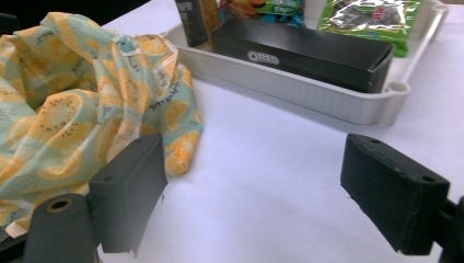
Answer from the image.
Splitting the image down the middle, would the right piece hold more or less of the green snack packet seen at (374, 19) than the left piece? more
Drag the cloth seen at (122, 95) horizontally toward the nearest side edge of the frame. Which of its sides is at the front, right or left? left
